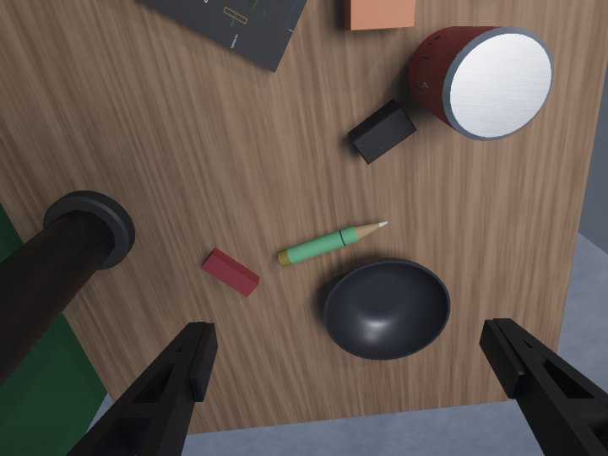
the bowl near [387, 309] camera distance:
48.3 centimeters
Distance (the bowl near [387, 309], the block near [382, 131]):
23.2 centimeters
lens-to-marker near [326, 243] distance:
42.5 centimeters
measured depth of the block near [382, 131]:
35.0 centimeters
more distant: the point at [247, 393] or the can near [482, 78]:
the point at [247, 393]
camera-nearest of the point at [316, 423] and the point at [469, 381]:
the point at [469, 381]
